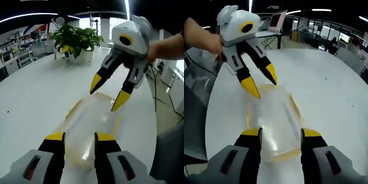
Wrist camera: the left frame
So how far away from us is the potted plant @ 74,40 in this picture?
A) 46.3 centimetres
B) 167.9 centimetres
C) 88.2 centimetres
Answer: A
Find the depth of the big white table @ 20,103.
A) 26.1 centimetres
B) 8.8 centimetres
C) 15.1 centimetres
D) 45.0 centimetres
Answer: A
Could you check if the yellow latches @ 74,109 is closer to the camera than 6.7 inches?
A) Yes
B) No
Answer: B
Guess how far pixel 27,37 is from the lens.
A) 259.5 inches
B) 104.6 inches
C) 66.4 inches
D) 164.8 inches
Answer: B
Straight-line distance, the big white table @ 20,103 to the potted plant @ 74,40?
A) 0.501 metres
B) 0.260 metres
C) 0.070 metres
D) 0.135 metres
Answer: A
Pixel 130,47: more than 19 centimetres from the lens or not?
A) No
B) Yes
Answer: A
